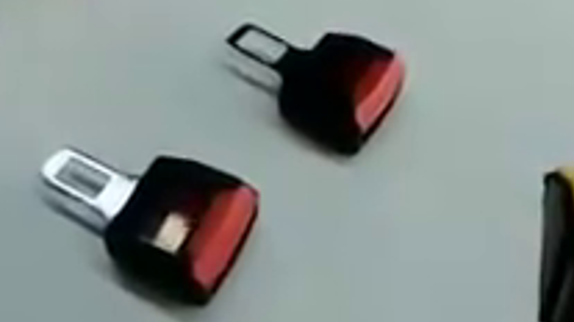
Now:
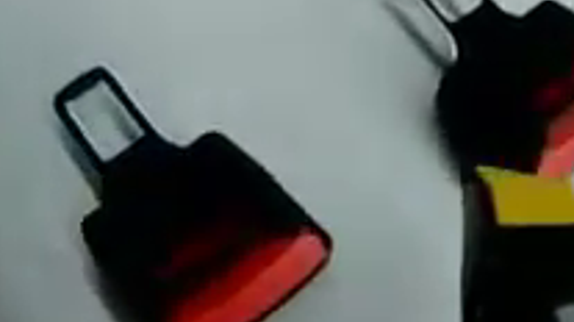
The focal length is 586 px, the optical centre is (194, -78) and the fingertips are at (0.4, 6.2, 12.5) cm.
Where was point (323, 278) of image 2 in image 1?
[259, 219]
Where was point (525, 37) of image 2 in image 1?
[322, 59]
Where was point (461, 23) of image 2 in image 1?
[280, 63]
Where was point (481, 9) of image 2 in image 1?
[287, 52]
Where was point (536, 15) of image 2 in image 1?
[322, 44]
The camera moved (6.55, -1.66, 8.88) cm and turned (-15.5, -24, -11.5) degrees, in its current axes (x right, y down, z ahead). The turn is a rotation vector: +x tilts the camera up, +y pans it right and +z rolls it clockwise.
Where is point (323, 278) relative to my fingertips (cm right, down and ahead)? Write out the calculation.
Match in image 1: (259, 219)
Lens distortion: large, but it has little effect on this depth
Corrected for the turn = (259, 219) rotated by (15.5, 24, 11.5) degrees = (464, 94)
Shift in y = 94 - 278 = -184 px
Pixels from centre = 94 - (-78) = 172 px
Depth = (focal length * move down - pixels from centre * move ahead) / shift = (586 * (-1.66) - 172 * 8.88) / (-184) = (-972.76 - 1527.36) / (-184) = -2500.12 / (-184) = 13.6 cm
Right of the camera ≈ 3.5 cm
Down from the camera ≈ 9.8 cm
Offset = (right, down, depth) - fingertips = (3.5, 9.8, 13.6) - (0.4, 6.2, 12.5) = (3.1, 3.6, 1.1) cm
Is that point where the fingertips would close? no
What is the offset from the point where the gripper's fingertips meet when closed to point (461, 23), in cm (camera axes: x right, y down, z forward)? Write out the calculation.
Match in image 1: (280, 63)
Lens distortion: too large to triangulate
Depth by eye ≈ 16.2 cm
Right of the camera ≈ 8.1 cm
Down from the camera ≈ 3.1 cm
Offset = (right, down, depth) - fingertips = (8.1, 3.1, 16.2) - (0.4, 6.2, 12.5) = (7.7, -3.1, 3.7) cm
Is that point where the fingertips would close? no
